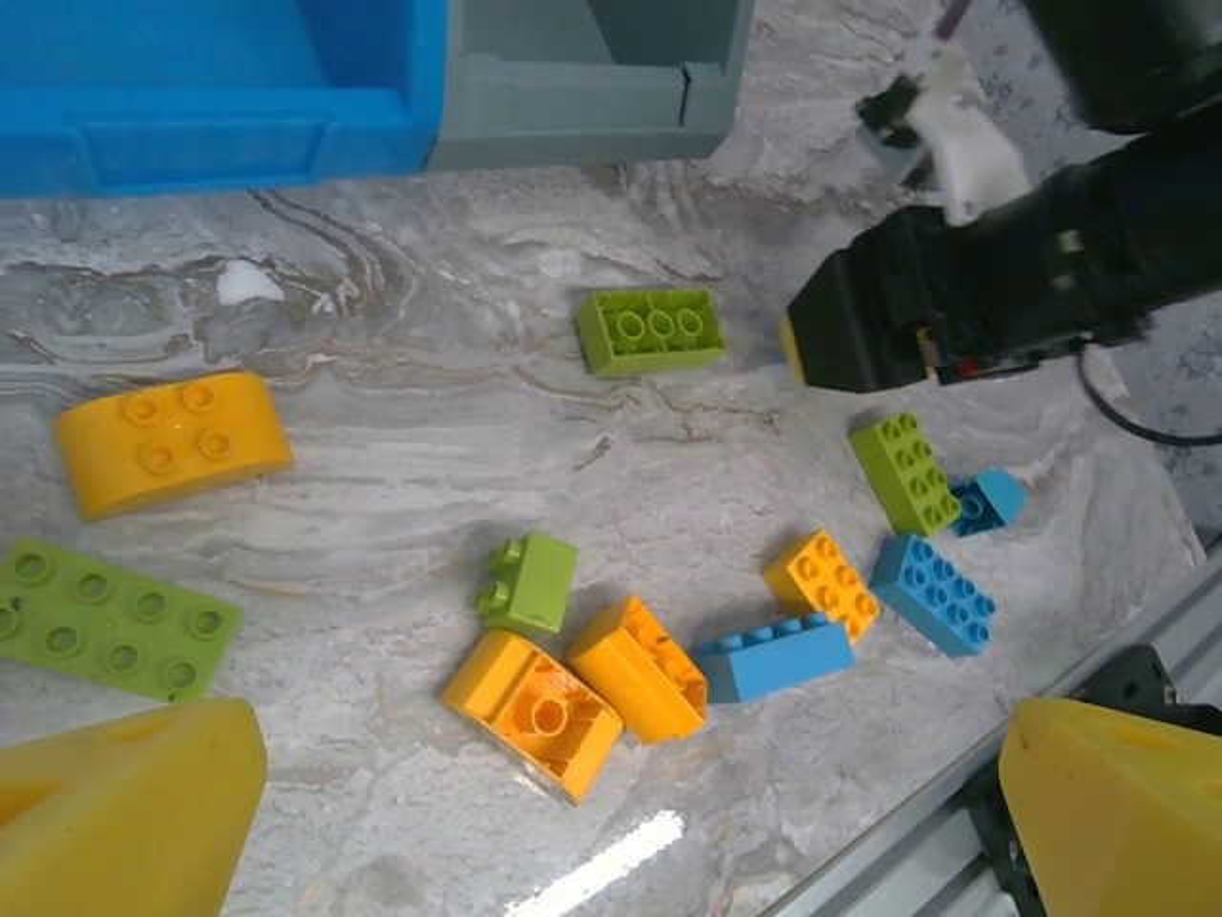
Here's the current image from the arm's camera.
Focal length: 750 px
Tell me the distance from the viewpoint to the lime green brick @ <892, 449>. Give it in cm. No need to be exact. 39 cm
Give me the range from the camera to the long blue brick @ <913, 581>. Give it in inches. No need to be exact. 14 in
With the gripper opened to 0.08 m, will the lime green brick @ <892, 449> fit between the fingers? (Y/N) Y
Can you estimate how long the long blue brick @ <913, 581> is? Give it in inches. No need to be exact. 3 in
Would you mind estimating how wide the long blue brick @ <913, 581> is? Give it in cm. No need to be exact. 3 cm
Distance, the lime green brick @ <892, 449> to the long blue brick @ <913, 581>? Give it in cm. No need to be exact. 7 cm
